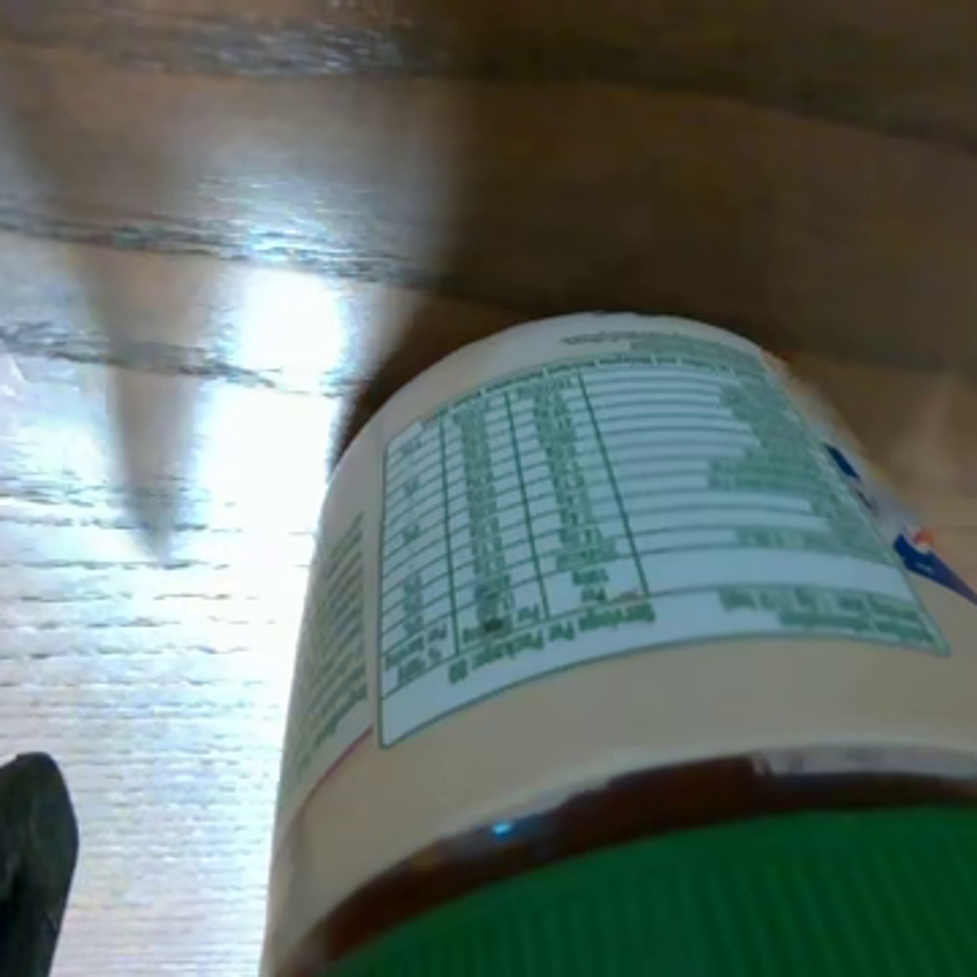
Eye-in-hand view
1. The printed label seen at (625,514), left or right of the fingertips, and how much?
0.011 m right
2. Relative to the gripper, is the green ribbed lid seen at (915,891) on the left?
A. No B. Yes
A.
